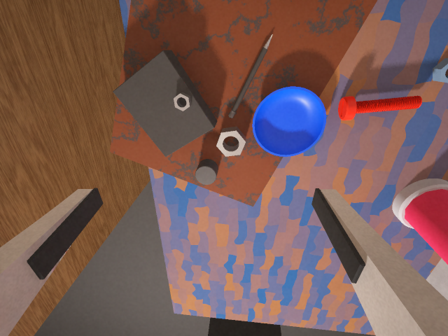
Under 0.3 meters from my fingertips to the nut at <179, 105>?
Yep
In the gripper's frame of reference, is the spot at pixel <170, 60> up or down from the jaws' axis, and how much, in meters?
0.037 meters up
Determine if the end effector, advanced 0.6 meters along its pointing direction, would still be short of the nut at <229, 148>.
Nope
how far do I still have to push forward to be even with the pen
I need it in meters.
0.235 meters
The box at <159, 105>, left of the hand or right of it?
Left
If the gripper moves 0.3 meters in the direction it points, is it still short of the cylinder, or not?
Nope
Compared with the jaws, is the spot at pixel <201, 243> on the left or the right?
Left
